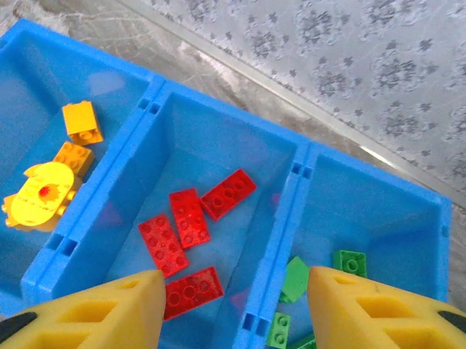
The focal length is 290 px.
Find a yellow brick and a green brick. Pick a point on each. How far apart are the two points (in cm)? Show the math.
Yellow brick: at (83, 130), depth ≈ 32.3 cm
Green brick: at (350, 262), depth ≈ 33.2 cm
Difference in the image plane ≈ 34.5 cm
Depth difference = 33.2 − 32.3 = 0.9 cm
Total distance = √(difference in the image plane² + depth difference²) = √(34.5² + 0.9²) = 34.5 cm
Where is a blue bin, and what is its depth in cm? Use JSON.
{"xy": [49, 70], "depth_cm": 31.4}
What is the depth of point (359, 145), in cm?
43.0
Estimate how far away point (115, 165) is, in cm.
23.5
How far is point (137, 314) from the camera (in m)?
0.071
